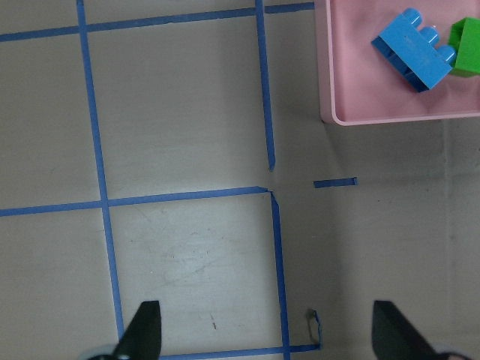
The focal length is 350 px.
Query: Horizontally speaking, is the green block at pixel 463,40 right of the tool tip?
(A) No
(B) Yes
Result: (B) Yes
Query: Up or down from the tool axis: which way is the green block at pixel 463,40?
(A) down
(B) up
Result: (B) up
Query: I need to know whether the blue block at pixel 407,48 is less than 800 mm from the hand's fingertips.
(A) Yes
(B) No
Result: (A) Yes
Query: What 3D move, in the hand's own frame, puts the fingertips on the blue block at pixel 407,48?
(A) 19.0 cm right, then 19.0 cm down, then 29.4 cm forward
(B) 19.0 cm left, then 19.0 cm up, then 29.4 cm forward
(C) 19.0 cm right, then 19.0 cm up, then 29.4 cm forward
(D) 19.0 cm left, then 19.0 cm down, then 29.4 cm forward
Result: (C) 19.0 cm right, then 19.0 cm up, then 29.4 cm forward
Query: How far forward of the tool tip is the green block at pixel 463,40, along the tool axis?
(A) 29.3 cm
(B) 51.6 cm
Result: (A) 29.3 cm
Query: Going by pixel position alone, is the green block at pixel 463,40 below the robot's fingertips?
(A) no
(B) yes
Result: (A) no
